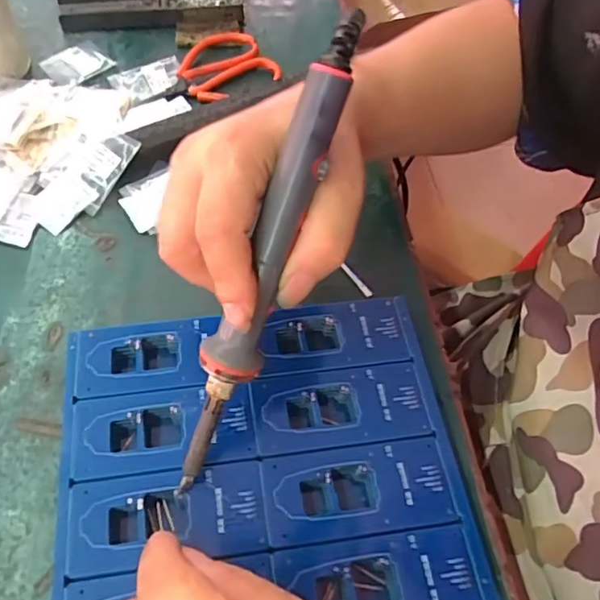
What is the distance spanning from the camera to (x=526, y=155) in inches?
15.96

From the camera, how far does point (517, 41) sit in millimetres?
359

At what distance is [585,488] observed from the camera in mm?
302

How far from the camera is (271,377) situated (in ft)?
1.018

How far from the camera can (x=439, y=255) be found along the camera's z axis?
42.47 inches

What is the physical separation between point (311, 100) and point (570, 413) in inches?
8.67

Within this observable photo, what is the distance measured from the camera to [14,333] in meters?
0.330

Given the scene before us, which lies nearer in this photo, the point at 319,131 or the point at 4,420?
the point at 319,131

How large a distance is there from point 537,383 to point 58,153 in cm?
34.2

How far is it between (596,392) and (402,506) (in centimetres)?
11.9

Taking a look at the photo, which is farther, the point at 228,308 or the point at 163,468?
the point at 163,468

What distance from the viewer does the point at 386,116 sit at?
0.310 meters

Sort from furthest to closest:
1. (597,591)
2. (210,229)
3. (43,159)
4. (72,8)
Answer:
(72,8)
(43,159)
(597,591)
(210,229)

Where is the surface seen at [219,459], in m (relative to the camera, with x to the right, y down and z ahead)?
(-0.040, 0.078, 0.289)

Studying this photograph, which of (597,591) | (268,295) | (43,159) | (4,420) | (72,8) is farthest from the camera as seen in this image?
(72,8)

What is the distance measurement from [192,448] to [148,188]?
0.657ft

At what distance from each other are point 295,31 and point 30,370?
36.2 centimetres

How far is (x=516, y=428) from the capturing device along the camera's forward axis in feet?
1.105

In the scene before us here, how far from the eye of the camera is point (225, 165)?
224 millimetres

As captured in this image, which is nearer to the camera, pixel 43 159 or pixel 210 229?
pixel 210 229

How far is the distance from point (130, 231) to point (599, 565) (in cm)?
31.3

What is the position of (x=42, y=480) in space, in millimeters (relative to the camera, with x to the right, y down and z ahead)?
(-132, 91, 293)

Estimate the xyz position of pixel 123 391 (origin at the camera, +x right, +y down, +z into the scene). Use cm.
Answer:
(-9.3, 4.7, 30.0)
